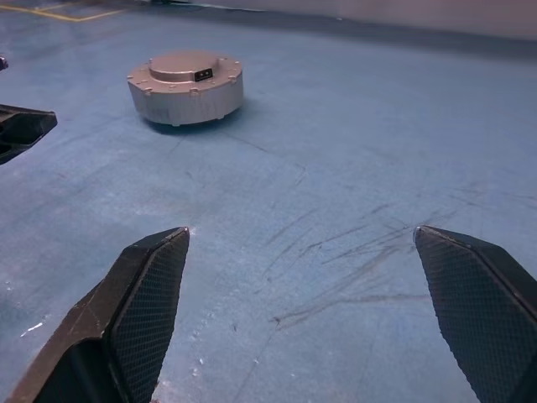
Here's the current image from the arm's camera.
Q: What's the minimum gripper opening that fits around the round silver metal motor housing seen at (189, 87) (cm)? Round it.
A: It's about 9 centimeters across.
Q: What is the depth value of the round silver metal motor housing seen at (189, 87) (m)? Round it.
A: Roughly 0.26 meters.
